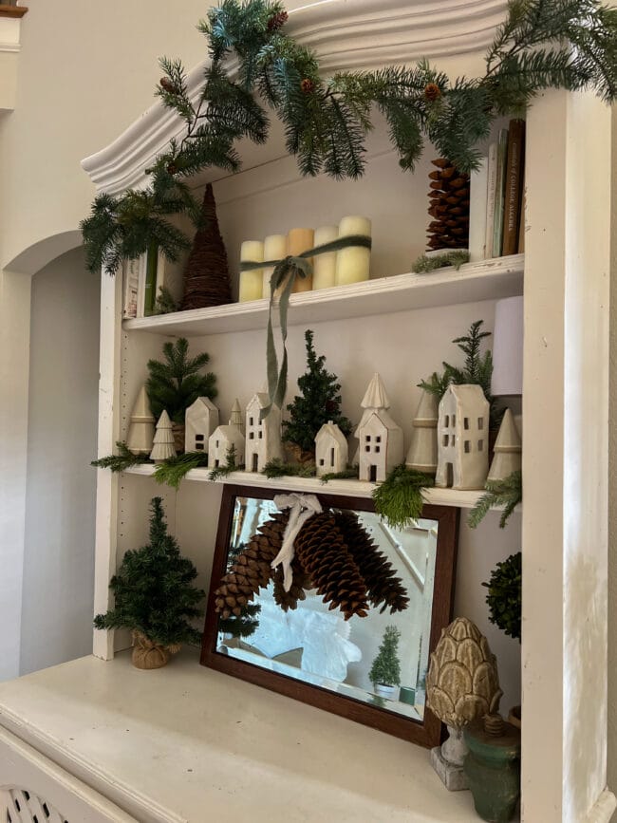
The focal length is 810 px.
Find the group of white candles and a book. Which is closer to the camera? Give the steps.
Group of white candles: pixel (321, 263), depth ≈ 156.9 cm
Book: pixel (514, 185), depth ≈ 132.3 cm
Compare the depths: 132.3 < 156.9
Closer: book
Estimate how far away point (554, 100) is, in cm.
124.3
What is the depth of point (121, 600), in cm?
181.5
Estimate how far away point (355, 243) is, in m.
1.518
